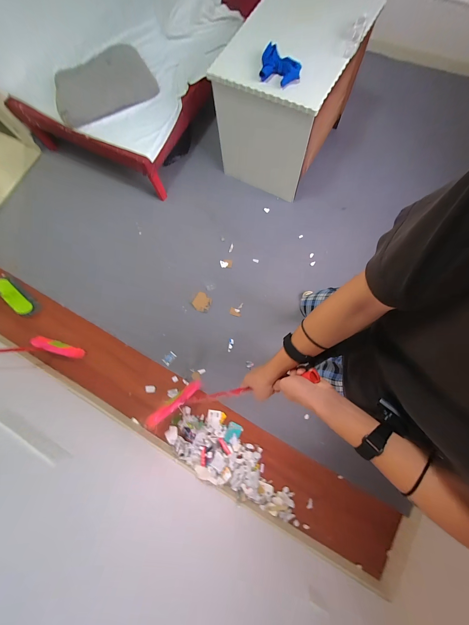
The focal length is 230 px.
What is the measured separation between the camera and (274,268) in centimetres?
164.9

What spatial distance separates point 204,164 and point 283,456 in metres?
2.308

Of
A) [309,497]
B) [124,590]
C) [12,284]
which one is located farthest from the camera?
[12,284]

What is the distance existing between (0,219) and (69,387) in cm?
102.8

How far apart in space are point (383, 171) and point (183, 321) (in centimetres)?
210.6

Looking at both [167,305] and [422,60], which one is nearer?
[167,305]

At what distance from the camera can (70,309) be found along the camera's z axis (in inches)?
64.96

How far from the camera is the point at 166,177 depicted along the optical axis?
1.815m

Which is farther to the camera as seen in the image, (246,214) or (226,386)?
(246,214)

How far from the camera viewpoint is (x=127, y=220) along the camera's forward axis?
161.4 cm

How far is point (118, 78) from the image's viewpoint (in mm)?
1521

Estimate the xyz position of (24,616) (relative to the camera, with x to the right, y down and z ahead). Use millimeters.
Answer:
(-464, 672, 513)

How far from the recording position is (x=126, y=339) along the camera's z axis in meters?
1.549

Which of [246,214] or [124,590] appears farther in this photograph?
[246,214]

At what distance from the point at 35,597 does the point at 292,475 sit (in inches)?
44.52

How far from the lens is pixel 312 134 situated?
1830 millimetres

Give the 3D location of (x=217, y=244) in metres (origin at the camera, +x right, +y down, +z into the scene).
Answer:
(-0.124, -0.498, 1.694)

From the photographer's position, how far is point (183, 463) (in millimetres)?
1276

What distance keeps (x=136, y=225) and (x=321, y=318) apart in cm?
164.1

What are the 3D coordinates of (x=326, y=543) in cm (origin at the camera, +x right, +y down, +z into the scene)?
(48.4, 121.5, 122.2)

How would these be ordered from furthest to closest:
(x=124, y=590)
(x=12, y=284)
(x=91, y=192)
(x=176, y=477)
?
1. (x=12, y=284)
2. (x=91, y=192)
3. (x=176, y=477)
4. (x=124, y=590)

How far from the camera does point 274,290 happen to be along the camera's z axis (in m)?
1.614

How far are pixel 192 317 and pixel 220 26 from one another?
207.1cm
